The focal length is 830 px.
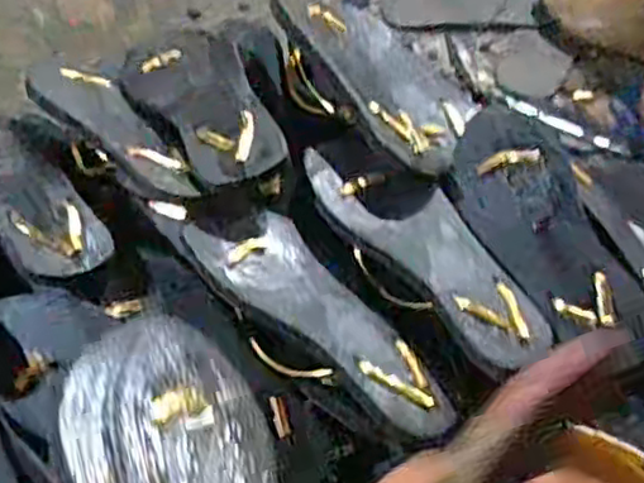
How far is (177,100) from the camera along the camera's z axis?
67.9 centimetres

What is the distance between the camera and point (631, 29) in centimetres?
78.3

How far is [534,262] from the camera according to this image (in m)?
0.62

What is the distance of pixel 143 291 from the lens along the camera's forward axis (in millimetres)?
604

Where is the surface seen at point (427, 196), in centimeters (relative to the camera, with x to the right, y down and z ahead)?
(8.1, -3.4, 64.4)

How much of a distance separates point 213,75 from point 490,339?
12.30 inches

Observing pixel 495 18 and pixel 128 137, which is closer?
pixel 128 137

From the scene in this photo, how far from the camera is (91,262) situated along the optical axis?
59.0 centimetres

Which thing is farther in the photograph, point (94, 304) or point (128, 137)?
point (128, 137)

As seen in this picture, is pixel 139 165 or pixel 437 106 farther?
pixel 437 106

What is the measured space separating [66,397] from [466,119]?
39.2 cm

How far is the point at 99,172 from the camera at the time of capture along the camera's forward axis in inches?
25.05

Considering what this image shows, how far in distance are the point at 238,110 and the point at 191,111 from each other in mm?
40

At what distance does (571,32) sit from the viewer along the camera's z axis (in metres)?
0.82

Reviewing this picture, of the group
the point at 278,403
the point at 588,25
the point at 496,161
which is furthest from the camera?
the point at 588,25

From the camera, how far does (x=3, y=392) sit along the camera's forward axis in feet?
1.89

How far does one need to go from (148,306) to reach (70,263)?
0.06m

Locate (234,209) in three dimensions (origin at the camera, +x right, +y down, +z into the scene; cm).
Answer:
(-6.4, -2.3, 61.0)

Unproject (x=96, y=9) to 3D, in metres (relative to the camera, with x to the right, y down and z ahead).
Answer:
(-0.247, -0.254, 0.923)

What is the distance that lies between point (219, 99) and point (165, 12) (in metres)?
0.30

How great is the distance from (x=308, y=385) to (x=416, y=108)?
0.857 feet

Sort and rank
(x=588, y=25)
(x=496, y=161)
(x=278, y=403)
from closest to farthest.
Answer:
(x=278, y=403) → (x=496, y=161) → (x=588, y=25)

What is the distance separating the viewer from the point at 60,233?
59.5cm
